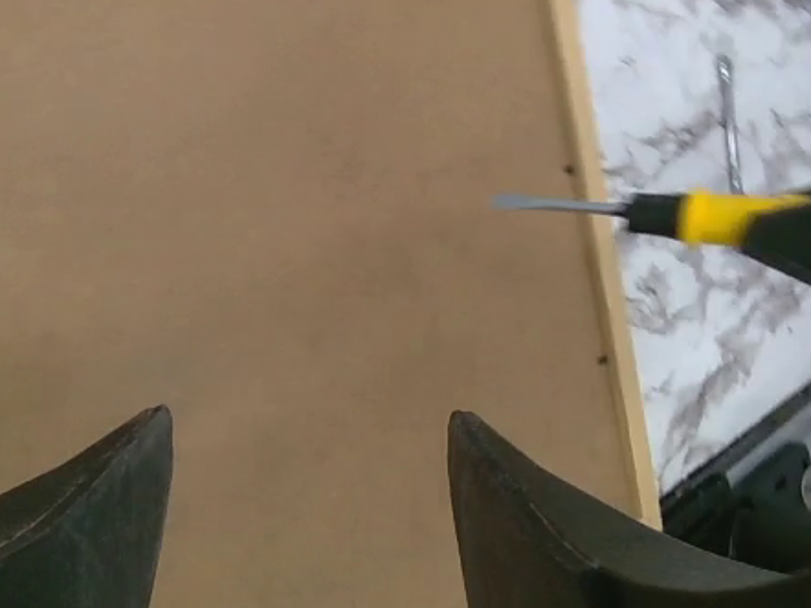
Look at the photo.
left or right of the gripper, the screwdriver at (x=696, y=217)? -> right
Please estimate how far the screwdriver at (x=696, y=217) lies ahead of the gripper tips along its pointing axis. -> 8.8 centimetres
